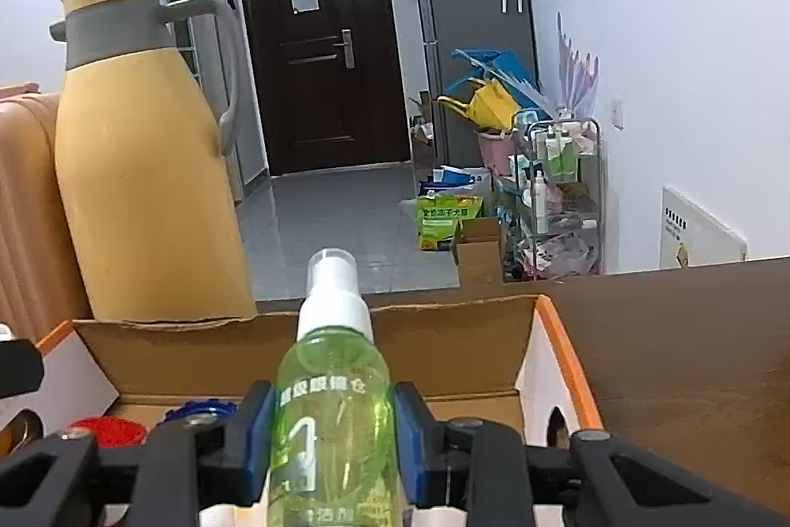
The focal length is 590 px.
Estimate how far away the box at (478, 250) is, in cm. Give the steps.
Real span: about 17.6 cm
Opposite edges: (453, 252), (502, 249)
Apparent span = sqrt((502 - 453)^2 + (252 - 249)^2) = 49 px
Distance = focal length * real span / apparent span = 590 * 17.6 / 49 = 211.9 cm
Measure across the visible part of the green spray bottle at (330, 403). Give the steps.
Real span: about 2.5 cm
Opposite edges: (277, 403), (390, 403)
Apparent span = 390 - 277 = 113 px
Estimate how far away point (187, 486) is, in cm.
7.4
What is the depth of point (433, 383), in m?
0.364
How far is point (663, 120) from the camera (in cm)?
125.8
